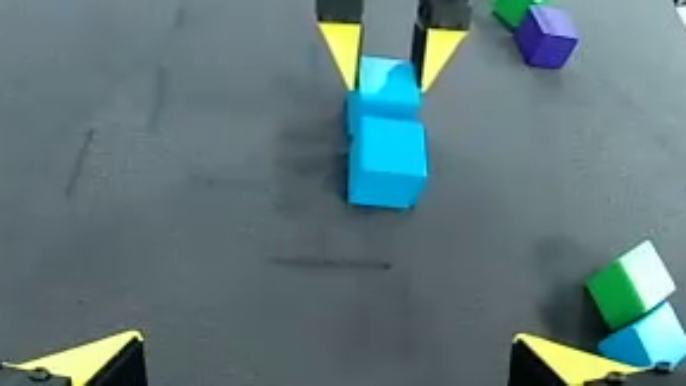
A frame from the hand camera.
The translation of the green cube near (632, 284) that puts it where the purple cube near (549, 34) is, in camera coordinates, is 0.2 centimeters to the left, 14.0 centimeters up and 9.3 centimeters forward.
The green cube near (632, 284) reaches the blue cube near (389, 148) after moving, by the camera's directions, 11.7 centimeters to the left, 6.4 centimeters up and 2.3 centimeters forward.
